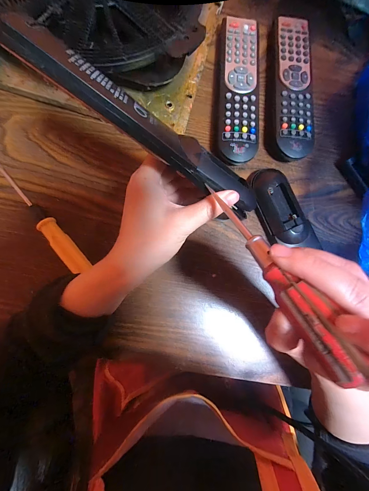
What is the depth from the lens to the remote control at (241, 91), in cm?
28.4
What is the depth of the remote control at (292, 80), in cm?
29.0
